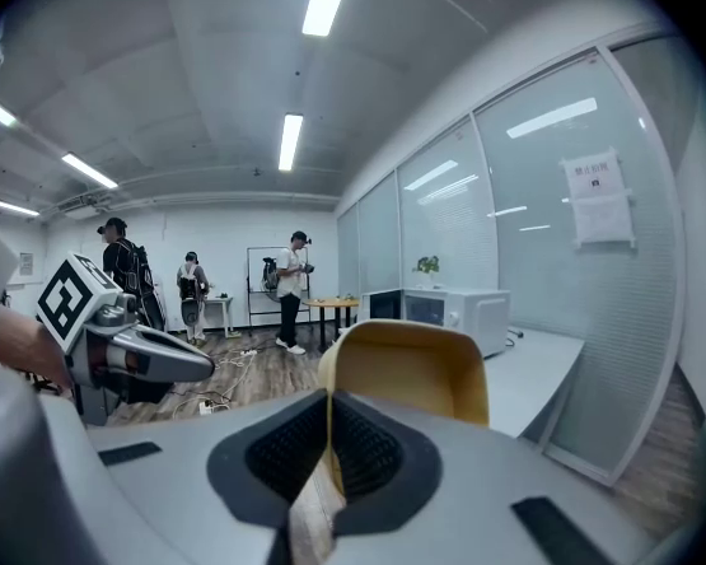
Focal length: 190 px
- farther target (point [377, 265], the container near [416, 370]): point [377, 265]
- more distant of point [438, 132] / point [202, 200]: point [202, 200]
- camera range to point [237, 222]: 330 centimetres
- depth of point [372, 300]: 70 centimetres
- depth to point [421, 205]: 185 centimetres
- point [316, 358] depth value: 238 centimetres
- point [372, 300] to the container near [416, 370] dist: 54 centimetres
